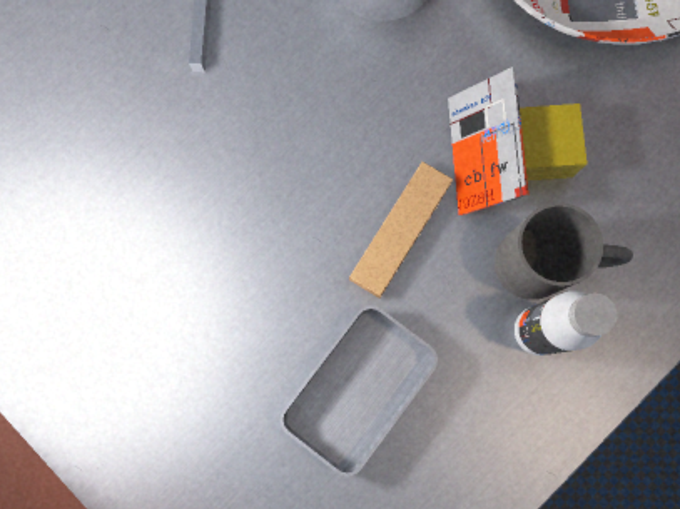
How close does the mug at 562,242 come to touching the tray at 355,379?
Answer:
9.2cm.
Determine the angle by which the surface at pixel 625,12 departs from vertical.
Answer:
88 degrees.
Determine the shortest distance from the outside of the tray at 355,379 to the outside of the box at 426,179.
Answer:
1.2cm.
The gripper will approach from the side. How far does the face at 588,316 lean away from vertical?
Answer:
90 degrees.
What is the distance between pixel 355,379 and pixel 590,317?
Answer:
21.6cm.
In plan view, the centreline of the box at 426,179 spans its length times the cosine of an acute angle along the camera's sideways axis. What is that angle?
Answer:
58 degrees.
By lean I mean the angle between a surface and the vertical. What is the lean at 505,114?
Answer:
41 degrees.
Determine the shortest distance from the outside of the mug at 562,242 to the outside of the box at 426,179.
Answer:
6.8cm.
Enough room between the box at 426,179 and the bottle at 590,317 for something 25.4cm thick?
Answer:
No.
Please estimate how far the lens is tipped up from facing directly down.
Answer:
12 degrees.
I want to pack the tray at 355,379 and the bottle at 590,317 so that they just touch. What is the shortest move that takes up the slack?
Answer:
7.8cm.
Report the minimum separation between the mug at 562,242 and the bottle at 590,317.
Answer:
0.6cm.
